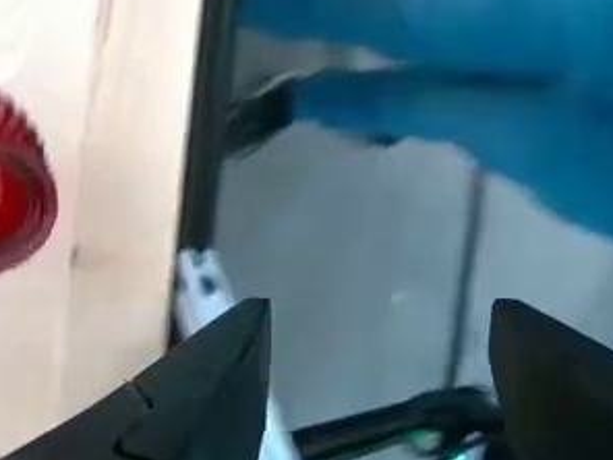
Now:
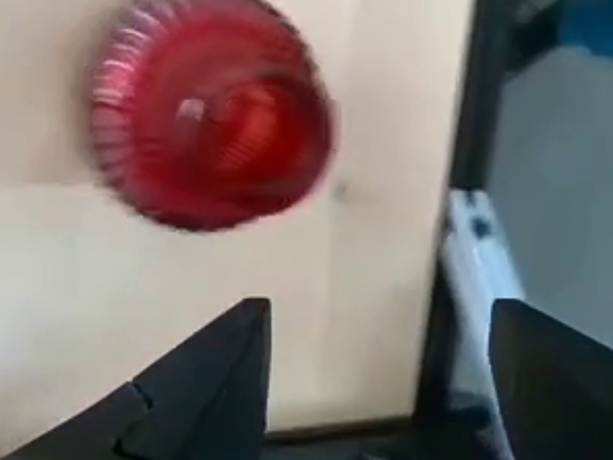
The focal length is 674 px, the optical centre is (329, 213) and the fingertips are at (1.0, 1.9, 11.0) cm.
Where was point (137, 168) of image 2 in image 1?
out of view
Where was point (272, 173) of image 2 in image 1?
[3, 237]
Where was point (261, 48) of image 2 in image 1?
out of view
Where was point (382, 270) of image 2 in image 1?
[117, 327]
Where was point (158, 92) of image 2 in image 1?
out of view
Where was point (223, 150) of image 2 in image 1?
out of view
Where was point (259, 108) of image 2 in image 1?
out of view
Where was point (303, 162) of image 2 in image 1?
[32, 227]
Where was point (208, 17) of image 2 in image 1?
out of view
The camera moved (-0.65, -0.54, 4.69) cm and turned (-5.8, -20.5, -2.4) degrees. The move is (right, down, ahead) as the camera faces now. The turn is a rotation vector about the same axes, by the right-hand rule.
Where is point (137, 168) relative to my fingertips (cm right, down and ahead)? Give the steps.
In image 1: out of view, so can't triangulate
Depth by eye: about 14.7 cm
Right of the camera = (x - centre x) * depth / focal length = (137 - 329) * 14.7 / 674 = -4.2 cm
Down from the camera = (y - centre y) * depth / focal length = (168 - 213) * 14.7 / 674 = -1.0 cm
Offset = (right, down, depth) - fingertips = (-4.2, -1.0, 14.7) - (1.0, 1.9, 11.0) = (-5.2, -2.9, 3.7) cm
Between the fingers? no
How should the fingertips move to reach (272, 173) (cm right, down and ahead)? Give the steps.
In image 1: (3, 237)
Lens distortion: small, but there's too little parallax to triangulate reliably
Depth by eye: about 13.5 cm
Right of the camera = (x - centre x) * depth / focal length = (272 - 329) * 13.5 / 674 = -1.1 cm
Down from the camera = (y - centre y) * depth / focal length = (173 - 213) * 13.5 / 674 = -0.8 cm
Offset = (right, down, depth) - fingertips = (-1.1, -0.8, 13.5) - (1.0, 1.9, 11.0) = (-2.1, -2.7, 2.5) cm
Between the fingers? no
